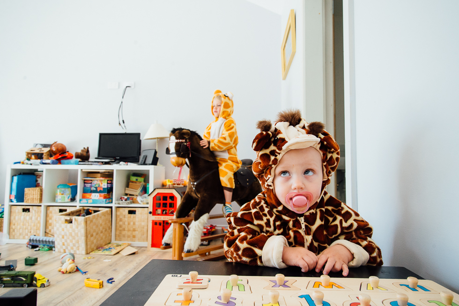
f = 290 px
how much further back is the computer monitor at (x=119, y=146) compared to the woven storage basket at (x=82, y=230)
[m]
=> 0.71 m
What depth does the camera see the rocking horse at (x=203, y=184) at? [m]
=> 1.95 m
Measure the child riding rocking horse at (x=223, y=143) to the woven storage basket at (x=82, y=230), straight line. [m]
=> 1.31 m
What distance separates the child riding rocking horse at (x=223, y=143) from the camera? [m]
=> 1.99 m
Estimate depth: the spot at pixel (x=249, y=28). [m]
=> 3.13 m
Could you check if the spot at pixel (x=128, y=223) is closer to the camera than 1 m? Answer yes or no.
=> No
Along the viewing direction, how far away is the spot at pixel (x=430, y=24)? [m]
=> 0.87 m
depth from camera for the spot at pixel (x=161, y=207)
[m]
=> 2.41 m
